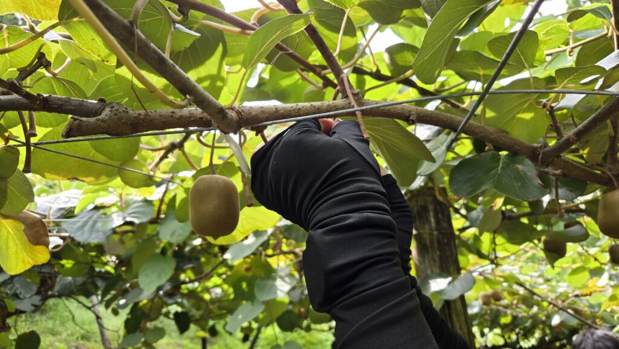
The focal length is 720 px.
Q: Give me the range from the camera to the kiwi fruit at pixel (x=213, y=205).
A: 0.752 m
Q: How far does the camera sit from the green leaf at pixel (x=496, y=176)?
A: 0.878 m
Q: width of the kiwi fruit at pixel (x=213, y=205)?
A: 0.052 m
